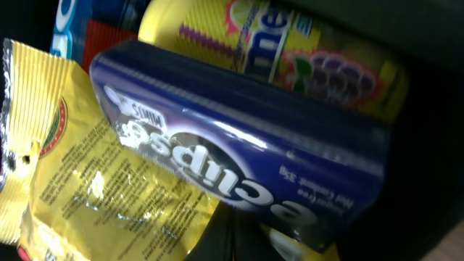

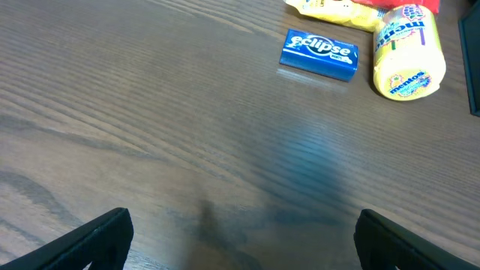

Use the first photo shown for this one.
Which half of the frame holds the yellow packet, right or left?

left

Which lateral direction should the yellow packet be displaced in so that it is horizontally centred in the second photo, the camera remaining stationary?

left

